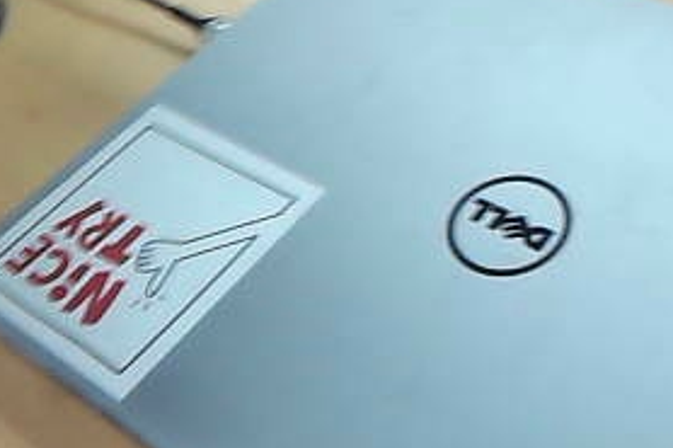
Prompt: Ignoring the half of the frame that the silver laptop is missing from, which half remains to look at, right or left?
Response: right

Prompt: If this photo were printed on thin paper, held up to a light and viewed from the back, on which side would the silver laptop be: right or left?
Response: left

